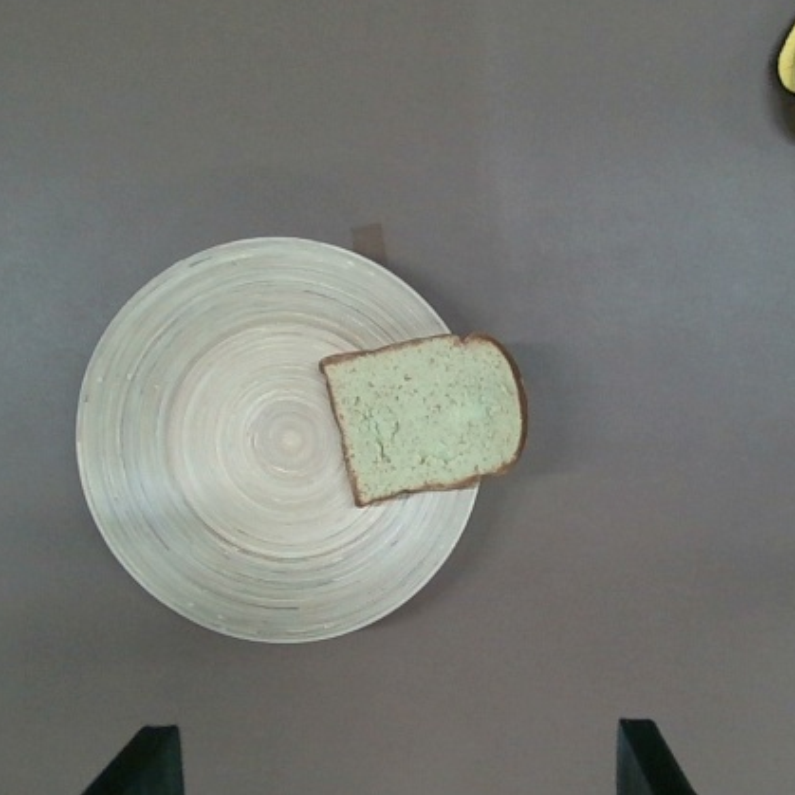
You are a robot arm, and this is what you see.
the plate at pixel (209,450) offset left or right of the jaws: 17.7 cm left
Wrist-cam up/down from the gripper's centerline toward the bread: Up
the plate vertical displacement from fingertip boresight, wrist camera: 3.2 cm up
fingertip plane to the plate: 40.9 cm
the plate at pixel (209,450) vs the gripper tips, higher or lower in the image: Higher
